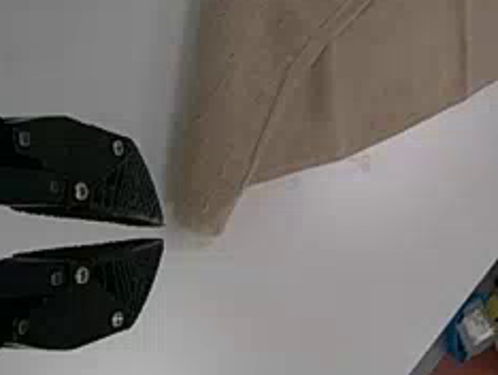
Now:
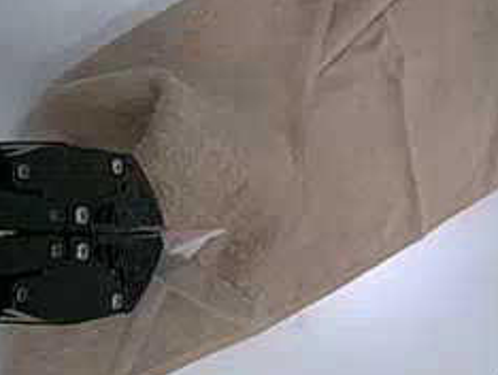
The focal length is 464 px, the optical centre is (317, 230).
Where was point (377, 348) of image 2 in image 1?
[423, 191]
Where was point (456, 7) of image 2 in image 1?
out of view
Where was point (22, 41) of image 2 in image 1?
out of view
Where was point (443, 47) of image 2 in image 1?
out of view
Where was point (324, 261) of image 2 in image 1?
[389, 111]
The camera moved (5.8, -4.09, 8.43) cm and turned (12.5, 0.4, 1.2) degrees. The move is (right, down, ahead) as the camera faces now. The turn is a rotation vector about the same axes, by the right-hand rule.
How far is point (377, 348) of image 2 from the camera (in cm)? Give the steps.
Match in image 1: (423, 191)
Lens distortion: small
With the camera's turn undone = (423, 191) rotated by (-12.5, -0.4, -1.2) degrees = (420, 290)
Disparity in y = 290 - 348 = -58 px
Pixels from centre = 290 - 230 = 60 px
Depth = (focal length * move down - pixels from centre * move ahead) / disparity = (464 * (-4.09) - 60 * 8.43) / (-58) = (-1897.76 - 505.8) / (-58) = -2403.56 / (-58) = 41.4 cm
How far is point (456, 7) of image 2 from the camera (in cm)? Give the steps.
Match in image 1: out of view, so can't triangulate
Depth by eye ≈ 45.0 cm
